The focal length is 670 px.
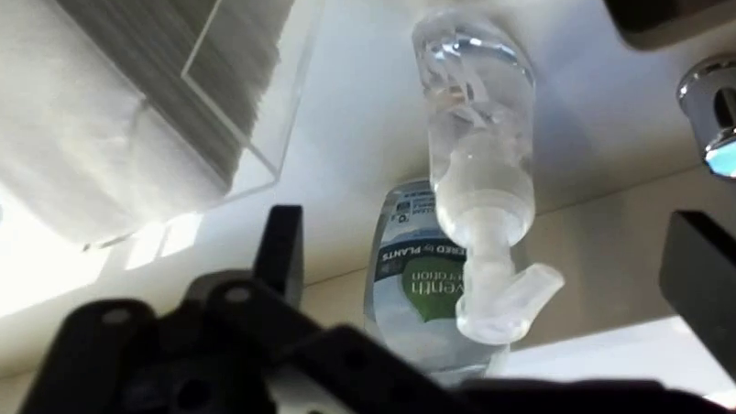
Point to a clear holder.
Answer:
(264, 14)

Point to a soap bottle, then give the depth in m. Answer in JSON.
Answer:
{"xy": [419, 288], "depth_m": 0.390}

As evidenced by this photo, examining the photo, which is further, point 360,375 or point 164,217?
point 164,217

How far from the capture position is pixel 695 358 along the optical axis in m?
0.391

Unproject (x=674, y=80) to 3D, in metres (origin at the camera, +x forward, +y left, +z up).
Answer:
(0.380, -0.173, 0.072)

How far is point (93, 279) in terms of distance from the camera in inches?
23.08

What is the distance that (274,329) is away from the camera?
0.107 metres

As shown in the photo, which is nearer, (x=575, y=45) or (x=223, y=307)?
(x=223, y=307)

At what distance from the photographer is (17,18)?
17.1 centimetres

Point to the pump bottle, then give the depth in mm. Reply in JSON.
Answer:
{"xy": [483, 123], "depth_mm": 315}

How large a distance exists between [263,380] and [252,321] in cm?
1.1

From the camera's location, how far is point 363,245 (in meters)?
0.517

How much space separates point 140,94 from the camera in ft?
0.619

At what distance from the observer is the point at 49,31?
0.568 feet

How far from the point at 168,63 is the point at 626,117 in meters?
0.294

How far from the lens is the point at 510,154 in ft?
0.976

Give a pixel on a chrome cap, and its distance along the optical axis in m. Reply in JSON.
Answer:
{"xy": [733, 114], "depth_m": 0.344}

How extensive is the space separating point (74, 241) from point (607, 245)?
30.7 cm

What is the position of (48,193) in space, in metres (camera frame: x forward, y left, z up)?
(0.222, 0.107, 0.005)

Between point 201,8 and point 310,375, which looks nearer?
point 310,375

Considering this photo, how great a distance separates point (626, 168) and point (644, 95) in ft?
0.182
